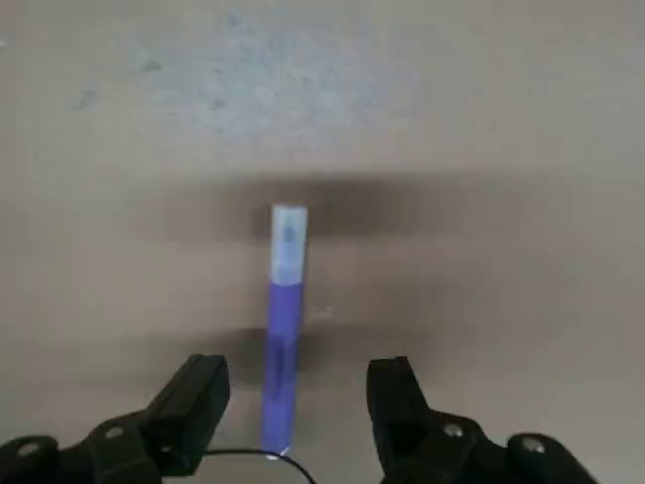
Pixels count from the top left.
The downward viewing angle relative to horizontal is 77 degrees.
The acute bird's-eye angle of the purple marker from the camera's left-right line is 86 degrees.
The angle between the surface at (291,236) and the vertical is 84 degrees.
